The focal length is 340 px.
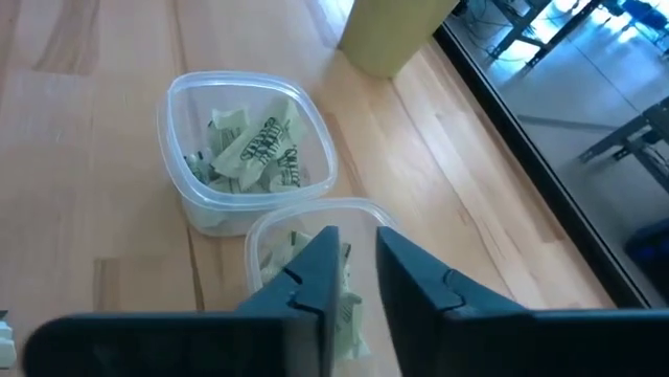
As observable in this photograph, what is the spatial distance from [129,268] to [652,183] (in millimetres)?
3616

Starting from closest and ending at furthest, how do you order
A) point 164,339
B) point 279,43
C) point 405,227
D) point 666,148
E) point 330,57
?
point 164,339 < point 405,227 < point 279,43 < point 330,57 < point 666,148

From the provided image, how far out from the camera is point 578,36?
3511 millimetres

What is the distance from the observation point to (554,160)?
2289 millimetres

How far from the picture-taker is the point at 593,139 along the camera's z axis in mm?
2727

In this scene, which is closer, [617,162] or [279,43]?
[279,43]

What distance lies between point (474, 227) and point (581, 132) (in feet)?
10.184

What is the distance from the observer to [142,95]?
0.229 m

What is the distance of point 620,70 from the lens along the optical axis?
10.644 feet

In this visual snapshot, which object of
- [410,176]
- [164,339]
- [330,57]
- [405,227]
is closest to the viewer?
[164,339]

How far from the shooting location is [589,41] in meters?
3.436

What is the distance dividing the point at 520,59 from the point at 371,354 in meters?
3.538

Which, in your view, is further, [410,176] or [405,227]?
[410,176]

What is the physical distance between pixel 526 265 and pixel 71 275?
321 mm

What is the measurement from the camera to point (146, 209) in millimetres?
187

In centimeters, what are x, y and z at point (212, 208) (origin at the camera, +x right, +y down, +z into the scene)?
(-5.1, 1.0, 14.7)

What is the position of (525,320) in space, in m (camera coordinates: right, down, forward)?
(0.024, 0.016, 0.041)

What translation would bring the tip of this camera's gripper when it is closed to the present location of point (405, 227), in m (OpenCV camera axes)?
(0.045, 0.013, 0.151)

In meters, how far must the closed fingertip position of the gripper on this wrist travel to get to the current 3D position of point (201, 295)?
0.108

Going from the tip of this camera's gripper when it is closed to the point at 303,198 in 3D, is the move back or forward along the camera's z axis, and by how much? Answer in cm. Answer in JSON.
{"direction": "forward", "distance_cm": 5.4}

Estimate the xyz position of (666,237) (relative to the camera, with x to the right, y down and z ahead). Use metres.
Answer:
(1.863, 0.283, 1.885)

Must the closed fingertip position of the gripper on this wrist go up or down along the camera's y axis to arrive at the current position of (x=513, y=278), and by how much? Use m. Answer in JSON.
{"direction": "down", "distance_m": 0.057}

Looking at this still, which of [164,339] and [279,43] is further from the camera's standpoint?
[279,43]

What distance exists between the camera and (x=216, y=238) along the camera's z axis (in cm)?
19.5

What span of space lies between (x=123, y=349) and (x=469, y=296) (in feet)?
0.185

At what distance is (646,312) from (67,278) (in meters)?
0.198

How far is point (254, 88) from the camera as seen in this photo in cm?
20.0
